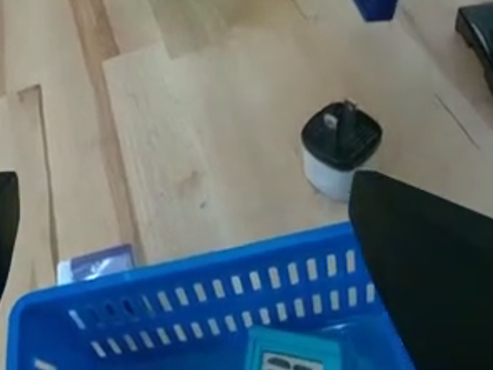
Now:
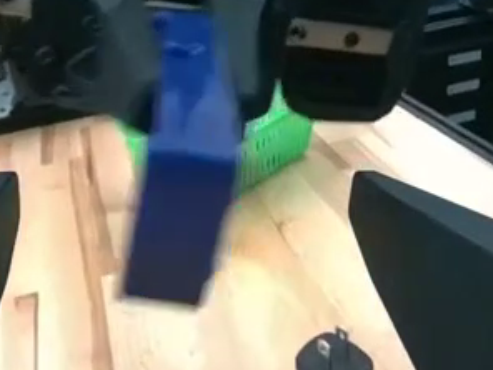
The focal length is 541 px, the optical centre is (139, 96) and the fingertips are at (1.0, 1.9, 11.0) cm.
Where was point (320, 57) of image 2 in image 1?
out of view
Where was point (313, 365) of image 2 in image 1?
[320, 137]
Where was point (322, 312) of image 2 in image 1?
[333, 75]
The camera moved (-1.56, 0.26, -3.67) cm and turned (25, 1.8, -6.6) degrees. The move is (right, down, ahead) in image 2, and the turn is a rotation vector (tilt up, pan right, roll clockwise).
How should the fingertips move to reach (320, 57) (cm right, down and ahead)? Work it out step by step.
Match in image 1: out of view, so can't triangulate
Depth ≈ 19.1 cm
Right of the camera = (x - centre x) × depth / focal length = (320 - 139) × 19.1 / 541 = 6.4 cm
Down from the camera = (y - centre y) × depth / focal length = (57 - 96) × 19.1 / 541 = -1.4 cm
Offset = (right, down, depth) - fingertips = (6.4, -1.4, 19.1) - (1.0, 1.9, 11.0) = (5.4, -3.3, 8.1) cm
Is that point where the fingertips would close? no
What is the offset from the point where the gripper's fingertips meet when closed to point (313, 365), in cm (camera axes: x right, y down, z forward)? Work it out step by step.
Match in image 1: (320, 137)
Lens distortion: small
Corrected for the turn = (320, 137) rotated by (-25, -1.8, 6.6) degrees = (305, 422)
Disparity in y = 422 - 365 = 57 px
Pixels from centre = 422 - 96 = 326 px
Depth = (focal length × move down - pixels from centre × move ahead) / disparity = (541 × 0.26 - 326 × (-3.67)) / 57 = (140.66 - (-1196.42)) / 57 = 1337.08 / 57 = 23.5 cm
Right of the camera = (x - centre x) × depth / focal length = (313 - 139) × 23.5 / 541 = 7.6 cm
Down from the camera = (y - centre y) × depth / focal length = (365 - 96) × 23.5 / 541 = 11.7 cm
Offset = (right, down, depth) - fingertips = (7.6, 11.7, 23.5) - (1.0, 1.9, 11.0) = (6.6, 9.8, 12.5) cm
Is that point where the fingertips would close? no
